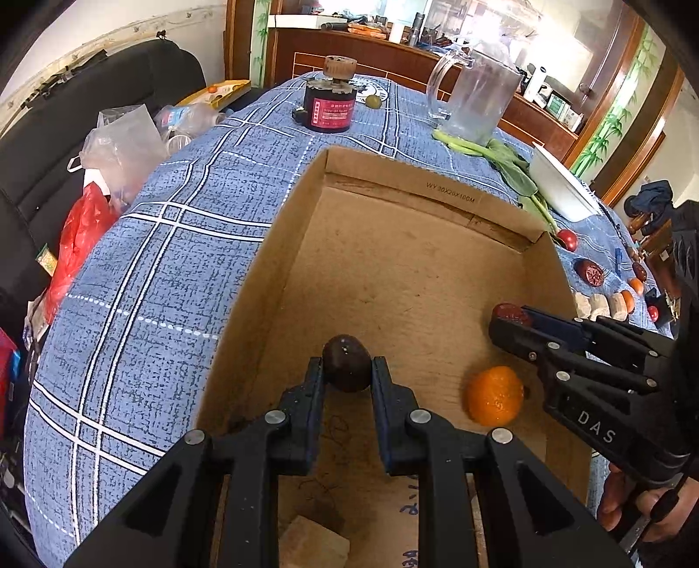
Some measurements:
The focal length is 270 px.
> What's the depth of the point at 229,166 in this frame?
About 7.5 inches.
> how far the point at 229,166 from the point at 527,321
About 10.0 inches.
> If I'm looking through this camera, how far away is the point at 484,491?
About 2.0 inches.
